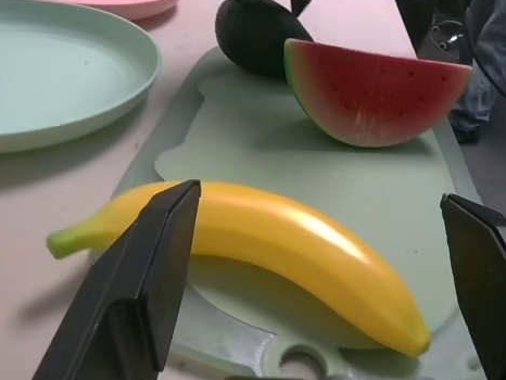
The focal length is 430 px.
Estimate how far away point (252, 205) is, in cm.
18.3
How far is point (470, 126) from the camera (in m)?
1.806
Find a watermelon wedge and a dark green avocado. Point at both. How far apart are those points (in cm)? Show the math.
Watermelon wedge: pixel (368, 99), depth ≈ 28.8 cm
Dark green avocado: pixel (255, 26), depth ≈ 32.7 cm
Difference across the image ≈ 10.1 cm
Depth difference = 32.7 - 28.8 = 3.9 cm
Distance = √(difference across the image² + depth difference²) = √(10.1² + 3.9²) = 10.8 cm
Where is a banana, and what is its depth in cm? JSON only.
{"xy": [260, 227], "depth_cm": 17.9}
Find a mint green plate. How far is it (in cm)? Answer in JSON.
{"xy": [36, 74], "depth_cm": 29.7}
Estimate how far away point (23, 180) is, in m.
0.226
